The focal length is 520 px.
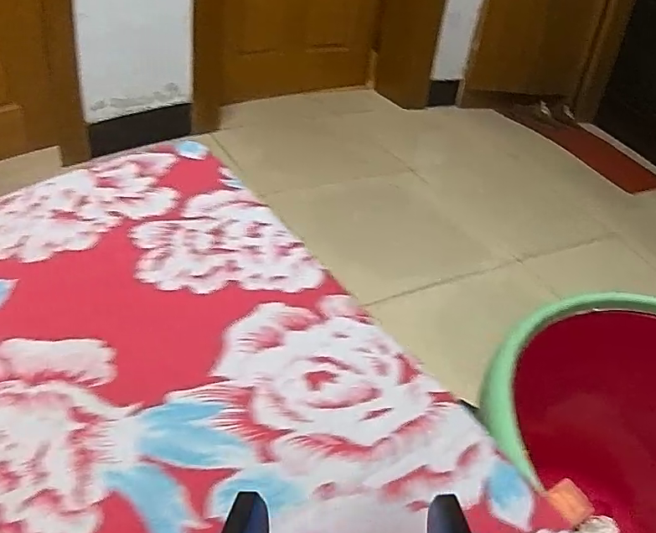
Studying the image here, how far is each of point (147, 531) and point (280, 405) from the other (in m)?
0.074

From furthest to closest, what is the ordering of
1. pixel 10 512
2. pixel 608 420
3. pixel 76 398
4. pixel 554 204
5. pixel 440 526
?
pixel 554 204 > pixel 608 420 > pixel 76 398 > pixel 10 512 > pixel 440 526

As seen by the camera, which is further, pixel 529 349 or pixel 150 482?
pixel 529 349

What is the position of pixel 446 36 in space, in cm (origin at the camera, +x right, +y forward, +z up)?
(46.0, 193.8, 96.6)

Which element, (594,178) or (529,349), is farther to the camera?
(594,178)

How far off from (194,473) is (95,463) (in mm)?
41

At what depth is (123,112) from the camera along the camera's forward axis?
5.018 feet

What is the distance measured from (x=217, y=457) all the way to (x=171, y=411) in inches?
1.18

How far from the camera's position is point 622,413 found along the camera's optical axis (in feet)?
1.218

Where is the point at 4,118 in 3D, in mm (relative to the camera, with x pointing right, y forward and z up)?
(-1089, 1466, 563)

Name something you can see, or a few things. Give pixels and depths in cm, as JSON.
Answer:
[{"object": "table", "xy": [26, 366], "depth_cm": 20.7}]

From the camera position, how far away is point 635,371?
0.348 metres

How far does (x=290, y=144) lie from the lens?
5.501 feet

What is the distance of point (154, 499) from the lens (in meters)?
0.163

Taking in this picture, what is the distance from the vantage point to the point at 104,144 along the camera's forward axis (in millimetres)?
1547

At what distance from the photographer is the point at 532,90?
7.442 ft

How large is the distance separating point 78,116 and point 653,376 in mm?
1612

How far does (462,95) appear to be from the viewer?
2144mm
